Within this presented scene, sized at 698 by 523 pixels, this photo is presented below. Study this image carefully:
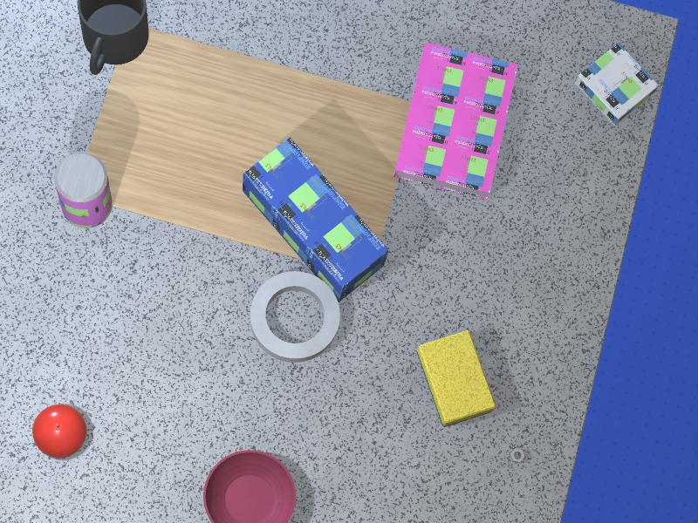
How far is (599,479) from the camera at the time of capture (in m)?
3.19

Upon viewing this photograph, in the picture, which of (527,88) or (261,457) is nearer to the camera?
(261,457)

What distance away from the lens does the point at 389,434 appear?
96.27 inches

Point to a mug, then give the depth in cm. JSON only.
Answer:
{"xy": [113, 30], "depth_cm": 255.9}

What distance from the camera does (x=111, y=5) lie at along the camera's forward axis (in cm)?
256.9

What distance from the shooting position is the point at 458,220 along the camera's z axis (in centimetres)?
252.8

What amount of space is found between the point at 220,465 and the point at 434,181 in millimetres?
472

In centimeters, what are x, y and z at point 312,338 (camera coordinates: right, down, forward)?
(-4.6, 9.9, 244.7)

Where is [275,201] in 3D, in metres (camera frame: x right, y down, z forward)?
(-0.094, -0.076, 2.435)

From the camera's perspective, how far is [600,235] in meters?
2.54

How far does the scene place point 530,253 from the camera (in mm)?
2523

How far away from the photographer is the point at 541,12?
8.579 feet

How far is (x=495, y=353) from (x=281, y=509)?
1.133 feet

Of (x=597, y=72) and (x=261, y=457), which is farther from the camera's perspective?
(x=597, y=72)

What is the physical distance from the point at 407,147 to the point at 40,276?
0.51m

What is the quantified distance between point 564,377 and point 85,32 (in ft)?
2.52

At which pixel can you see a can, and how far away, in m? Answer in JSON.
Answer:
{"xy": [83, 189], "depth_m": 2.375}

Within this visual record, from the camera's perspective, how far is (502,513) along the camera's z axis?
7.966 ft
